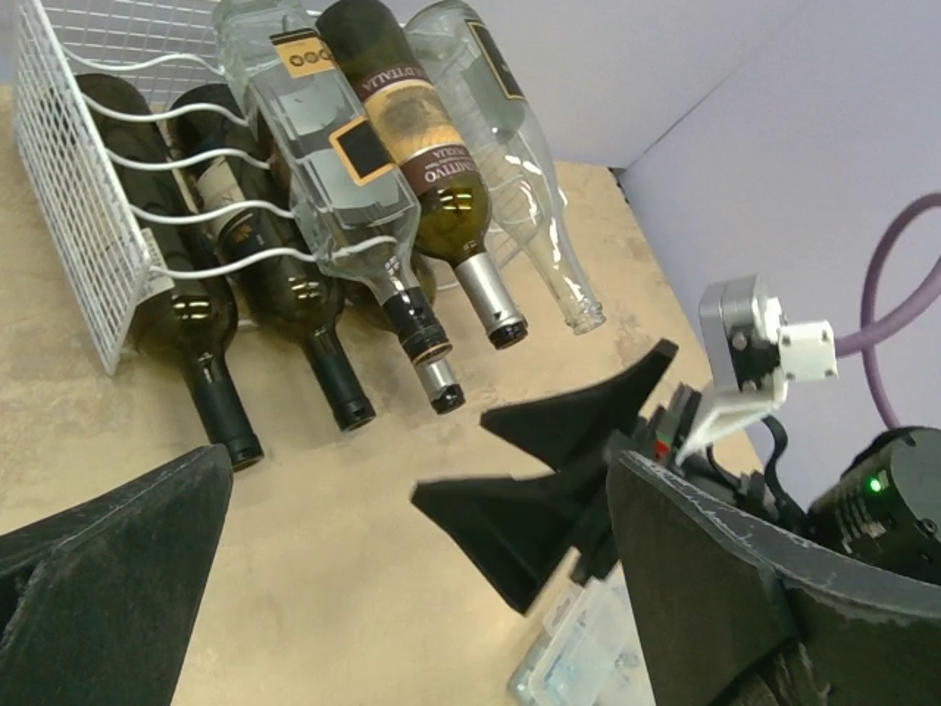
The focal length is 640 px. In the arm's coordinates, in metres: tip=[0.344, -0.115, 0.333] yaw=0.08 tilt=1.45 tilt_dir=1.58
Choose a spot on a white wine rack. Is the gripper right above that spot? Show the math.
White wine rack: at (122, 37)
Going straight down, the gripper lands at: (162, 655)
Offset right in the image ≈ -0.134 m
Offset up in the image ≈ 0.342 m
Image right, in the arm's axes = (cos(yaw), sin(yaw)) = (cos(0.08), sin(0.08)) = (0.997, 0.080)
Image up, in the arm's axes = (-sin(yaw), cos(yaw)) = (-0.080, 0.997)
Move = offset right × image right + offset up × image up = -0.134 × (0.997, 0.080) + 0.342 × (-0.080, 0.997) = (-0.161, 0.330) m
Target = tip + move = (0.344, -0.115) + (-0.161, 0.330) = (0.183, 0.215) m
Distance to move = √((-0.161)² + 0.330²) = 0.367 m
Lined up (within 0.02 m)? 0.367 ≥ 0.02, so no
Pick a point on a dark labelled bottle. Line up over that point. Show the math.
Dark labelled bottle: at (443, 396)
Going straight down, the gripper lands at: (162, 655)
Offset right in the image ≈ 0.163 m
Offset up in the image ≈ 0.203 m
Image right, in the arm's axes = (cos(yaw), sin(yaw)) = (cos(0.08), sin(0.08)) = (0.997, 0.080)
Image up, in the arm's axes = (-sin(yaw), cos(yaw)) = (-0.080, 0.997)
Move = offset right × image right + offset up × image up = 0.163 × (0.997, 0.080) + 0.203 × (-0.080, 0.997) = (0.146, 0.215) m
Target = tip + move = (0.344, -0.115) + (0.146, 0.215) = (0.490, 0.100) m
Distance to move = √(0.146² + 0.215²) = 0.260 m
Lined up to begin with (within 0.02 m)? 0.260 ≥ 0.02, so no
